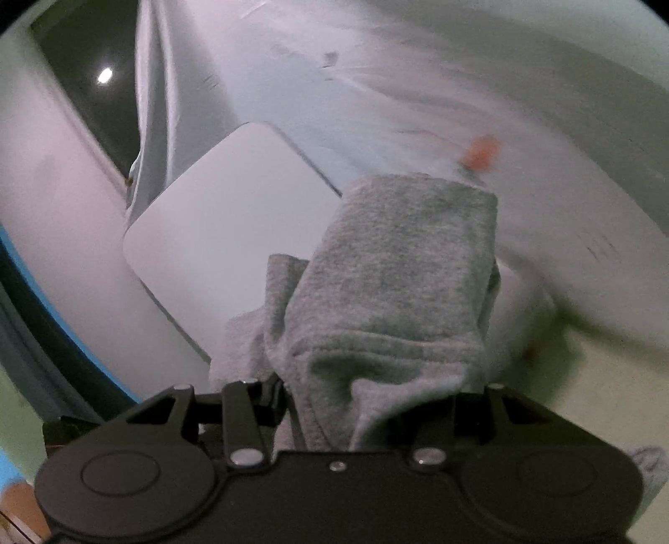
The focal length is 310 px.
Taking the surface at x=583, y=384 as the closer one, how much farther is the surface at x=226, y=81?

157 mm

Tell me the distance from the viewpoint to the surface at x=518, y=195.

337 mm

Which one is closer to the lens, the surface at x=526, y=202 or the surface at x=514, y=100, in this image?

The surface at x=514, y=100

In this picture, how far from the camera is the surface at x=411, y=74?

345 mm

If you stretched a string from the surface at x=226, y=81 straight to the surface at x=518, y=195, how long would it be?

568 mm

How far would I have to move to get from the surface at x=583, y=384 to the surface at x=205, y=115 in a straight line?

813 mm

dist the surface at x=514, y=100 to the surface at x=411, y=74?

149 mm

